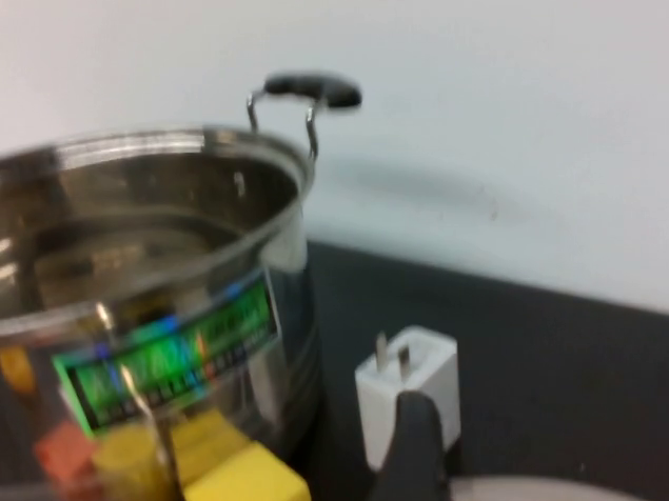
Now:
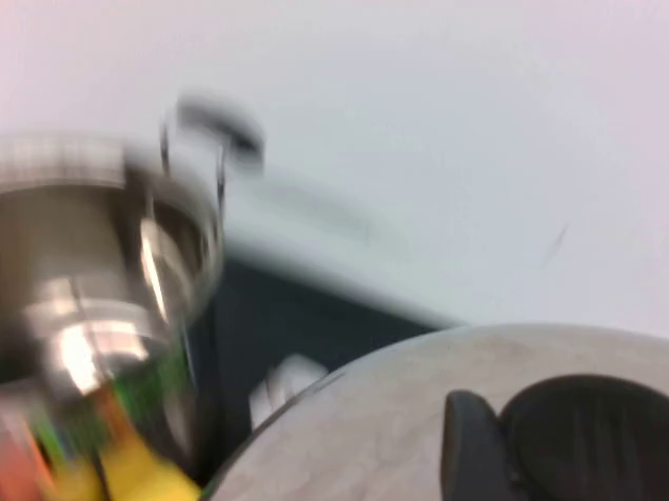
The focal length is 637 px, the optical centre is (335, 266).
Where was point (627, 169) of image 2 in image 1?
out of view
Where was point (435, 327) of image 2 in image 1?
[582, 303]
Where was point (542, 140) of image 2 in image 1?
out of view
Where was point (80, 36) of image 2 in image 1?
[170, 24]
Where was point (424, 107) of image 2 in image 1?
[549, 21]
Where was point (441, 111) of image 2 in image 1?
[572, 21]
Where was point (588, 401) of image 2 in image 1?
moved
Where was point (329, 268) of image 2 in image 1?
[444, 248]
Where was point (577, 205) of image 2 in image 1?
out of view
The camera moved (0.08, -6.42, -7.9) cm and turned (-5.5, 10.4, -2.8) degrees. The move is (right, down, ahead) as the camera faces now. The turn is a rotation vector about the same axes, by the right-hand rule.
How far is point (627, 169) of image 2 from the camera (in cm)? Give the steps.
Same point in image 1: out of view, so can't triangulate
Depth ≈ 42.3 cm
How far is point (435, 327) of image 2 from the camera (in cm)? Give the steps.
Same point in image 1: (582, 303)
Lens distortion: small
Corrected for the turn = (582, 303) rotated by (5.5, -10.4, 2.8) degrees = (456, 250)
Disparity in y = 250 - 327 = -77 px
Pixels from centre = 250 - 266 = -16 px
Depth = (focal length · move down - pixels from centre · move ahead) / disparity = (637 · (-6.42) - (-16) · (-7.9)) / (-77) = (-4089.54 - 126.4) / (-77) = -4215.94 / (-77) = 54.8 cm
